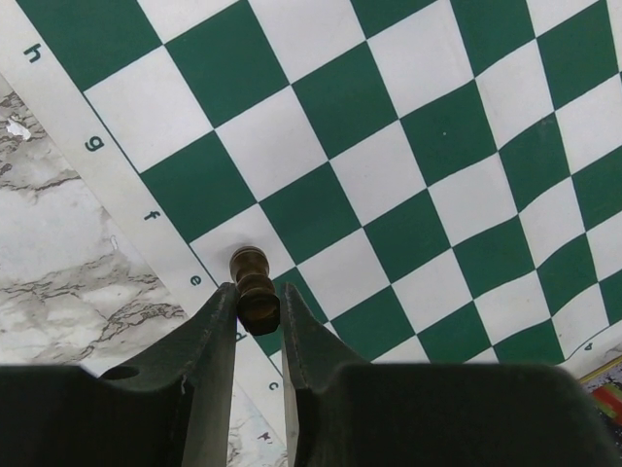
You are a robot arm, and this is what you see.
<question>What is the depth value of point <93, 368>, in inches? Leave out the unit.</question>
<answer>7.7</answer>
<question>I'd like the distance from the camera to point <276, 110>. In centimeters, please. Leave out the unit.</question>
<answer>17.9</answer>
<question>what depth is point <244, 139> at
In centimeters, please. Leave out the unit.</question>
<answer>17.9</answer>
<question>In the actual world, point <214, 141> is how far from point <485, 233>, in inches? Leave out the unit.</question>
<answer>5.8</answer>
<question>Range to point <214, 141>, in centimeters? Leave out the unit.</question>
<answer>17.6</answer>
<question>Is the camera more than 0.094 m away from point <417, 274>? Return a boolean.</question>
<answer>True</answer>
